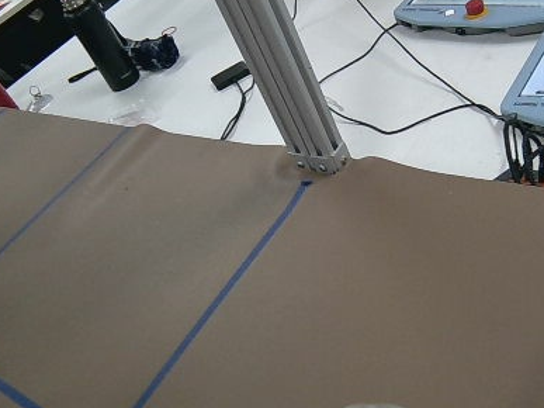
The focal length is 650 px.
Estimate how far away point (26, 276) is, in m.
0.832
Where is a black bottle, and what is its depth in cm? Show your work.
Pixel: (83, 11)
Edge pixels: (81, 44), (111, 25)
Apparent size = √((111 - 81)² + (44 - 25)²) = 36 px
True size ≈ 7.1 cm
Distance from the camera = focal length · true size / apparent size = 650 · 7.1 / 36 = 128.2 cm
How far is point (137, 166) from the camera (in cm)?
92.8
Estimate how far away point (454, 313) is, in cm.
55.4
